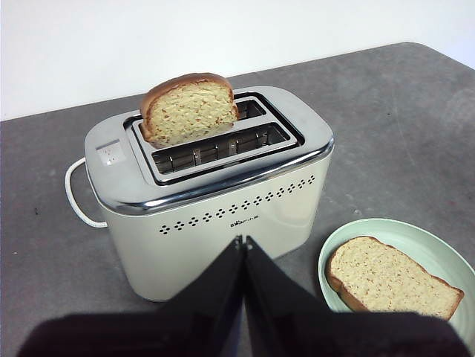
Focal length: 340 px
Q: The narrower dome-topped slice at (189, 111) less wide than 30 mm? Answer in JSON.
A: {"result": false}
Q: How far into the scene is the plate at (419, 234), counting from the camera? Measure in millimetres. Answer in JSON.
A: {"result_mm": 463}
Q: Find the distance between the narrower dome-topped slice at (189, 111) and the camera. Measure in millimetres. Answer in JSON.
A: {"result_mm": 355}
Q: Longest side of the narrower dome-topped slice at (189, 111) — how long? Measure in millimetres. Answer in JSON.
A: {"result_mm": 99}
